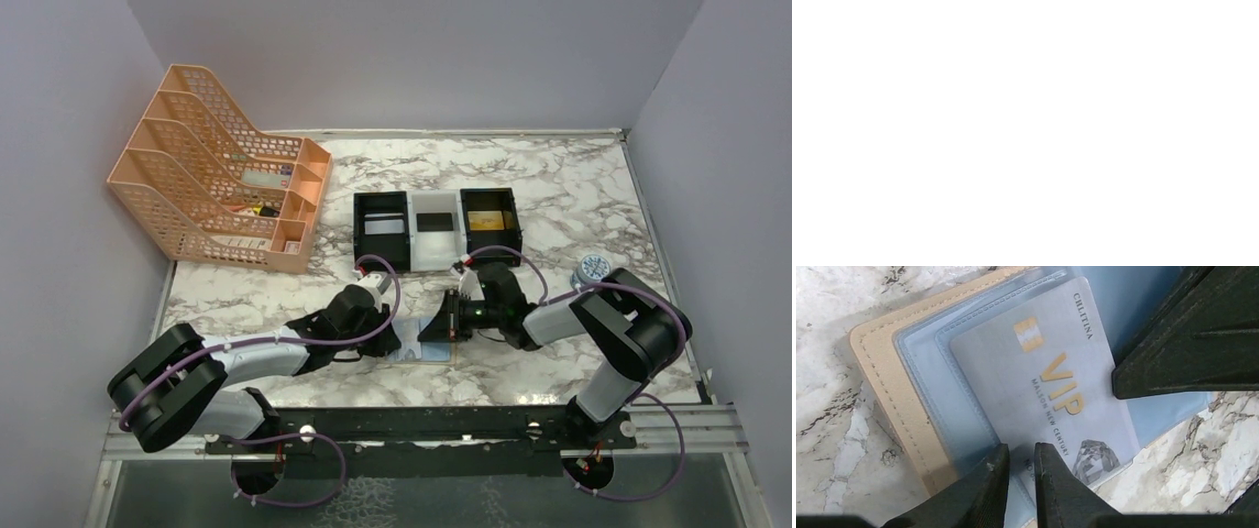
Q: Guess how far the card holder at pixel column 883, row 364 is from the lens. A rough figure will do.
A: Close to 124 millimetres.
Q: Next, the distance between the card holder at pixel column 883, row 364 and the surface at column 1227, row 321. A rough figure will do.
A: It's about 121 millimetres.
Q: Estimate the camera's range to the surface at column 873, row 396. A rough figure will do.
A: I'd say 130 millimetres.
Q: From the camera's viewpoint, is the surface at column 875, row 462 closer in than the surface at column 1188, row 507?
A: yep
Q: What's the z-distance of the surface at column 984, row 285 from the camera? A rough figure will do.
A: The depth is 137 millimetres.
